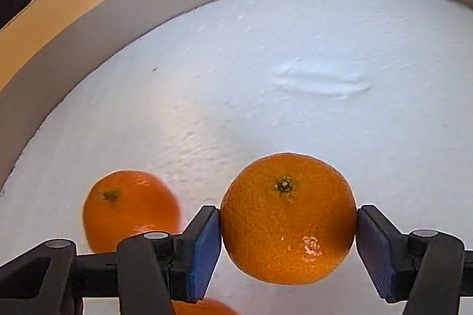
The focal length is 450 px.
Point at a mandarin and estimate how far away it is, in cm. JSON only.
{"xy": [287, 210], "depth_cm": 12.1}
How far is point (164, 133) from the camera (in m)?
0.233
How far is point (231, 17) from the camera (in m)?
0.287
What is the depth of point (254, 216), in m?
0.122
